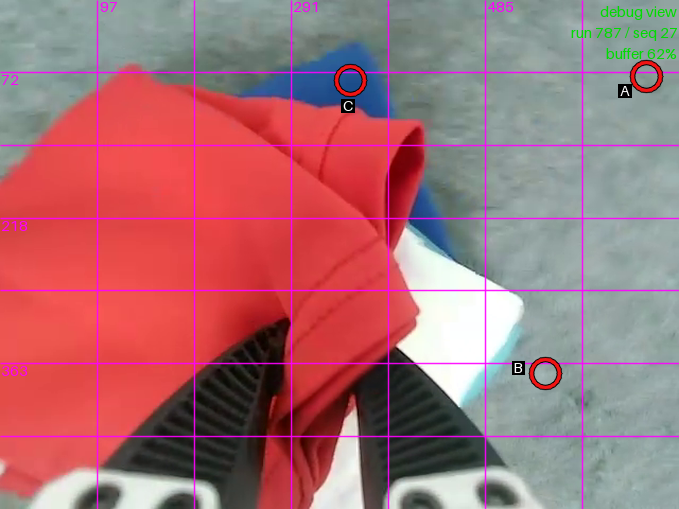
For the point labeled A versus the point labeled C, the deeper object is the point labeled A.
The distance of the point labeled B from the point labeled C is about 8 in.
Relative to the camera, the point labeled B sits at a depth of 11 in.
